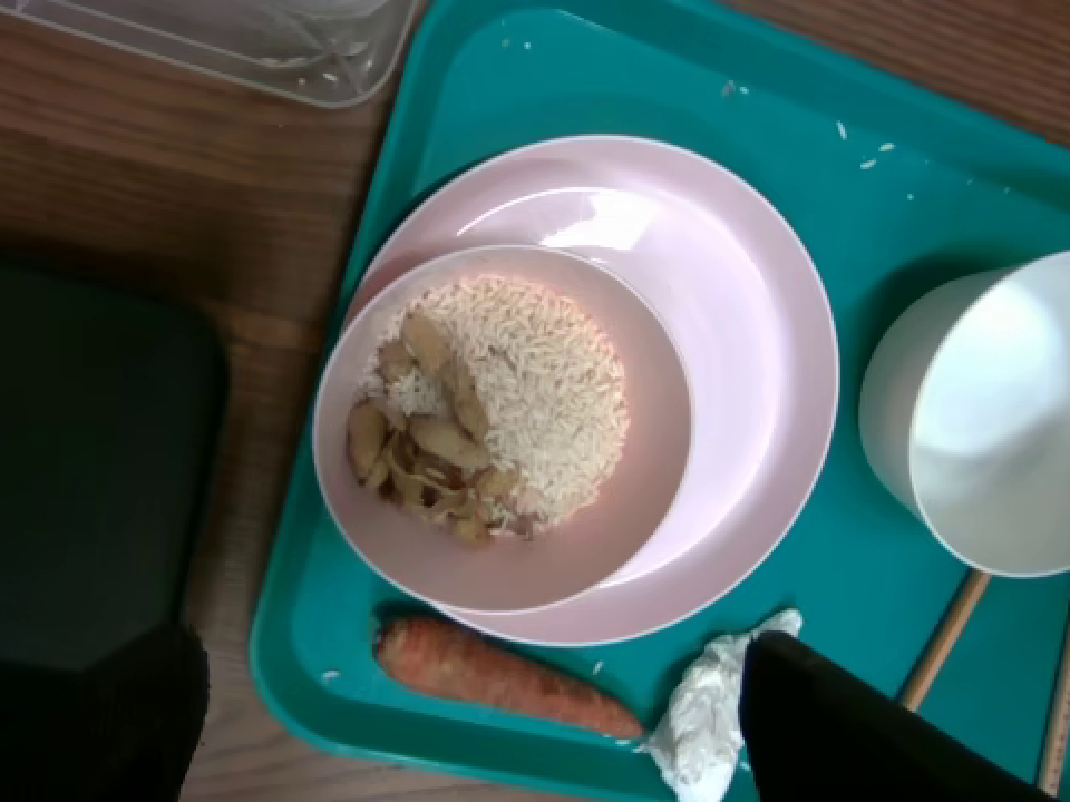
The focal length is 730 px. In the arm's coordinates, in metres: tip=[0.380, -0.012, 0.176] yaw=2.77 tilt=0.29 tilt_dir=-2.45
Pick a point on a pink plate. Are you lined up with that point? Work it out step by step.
Pink plate: at (616, 199)
Going straight down, the gripper lands at: (408, 413)
Error right in the picture ≈ 0.075 m
Error up in the picture ≈ 0.073 m
Picture right, in the arm's axes = (cos(yaw), sin(yaw)) = (cos(2.77), sin(2.77)) = (-0.932, 0.363)
Picture up, in the arm's axes = (-sin(yaw), cos(yaw)) = (-0.363, -0.932)
Move = error right × picture right + error up × picture up = 0.075 × (-0.932, 0.363) + 0.073 × (-0.363, -0.932) = (-0.096, -0.041) m
Goal = tip + move = (0.380, -0.012) + (-0.096, -0.041) = (0.284, -0.053) m
Distance to move = √((-0.096)² + (-0.041)²) = 0.104 m
Lined up (within 0.02 m)? 0.104 ≥ 0.02, so no
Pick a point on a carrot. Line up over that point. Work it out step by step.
Carrot: at (438, 658)
Going straight down, the gripper lands at: (408, 413)
Error right in the picture ≈ 0.010 m
Error up in the picture ≈ -0.093 m
Picture right, in the arm's axes = (cos(yaw), sin(yaw)) = (cos(2.77), sin(2.77)) = (-0.932, 0.363)
Picture up, in the arm's axes = (-sin(yaw), cos(yaw)) = (-0.363, -0.932)
Move = error right × picture right + error up × picture up = 0.010 × (-0.932, 0.363) + (-0.093) × (-0.363, -0.932) = (0.024, 0.090) m
Goal = tip + move = (0.380, -0.012) + (0.024, 0.090) = (0.404, 0.078) m
Distance to move = √(0.024² + 0.090²) = 0.093 m
Lined up before moving (within 0.02 m)? 0.093 ≥ 0.02, so no
